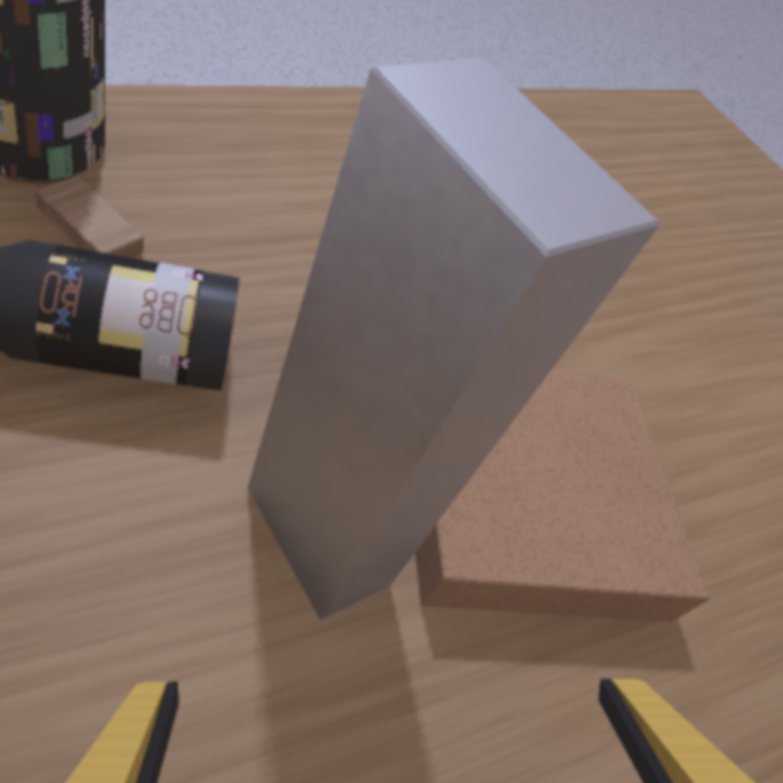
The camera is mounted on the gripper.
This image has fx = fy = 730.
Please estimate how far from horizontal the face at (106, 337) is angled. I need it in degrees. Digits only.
64

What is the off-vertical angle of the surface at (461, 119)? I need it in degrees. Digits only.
90

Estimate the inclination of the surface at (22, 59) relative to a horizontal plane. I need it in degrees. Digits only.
90

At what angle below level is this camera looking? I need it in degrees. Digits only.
48

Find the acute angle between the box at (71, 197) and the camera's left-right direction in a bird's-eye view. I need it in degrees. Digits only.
41

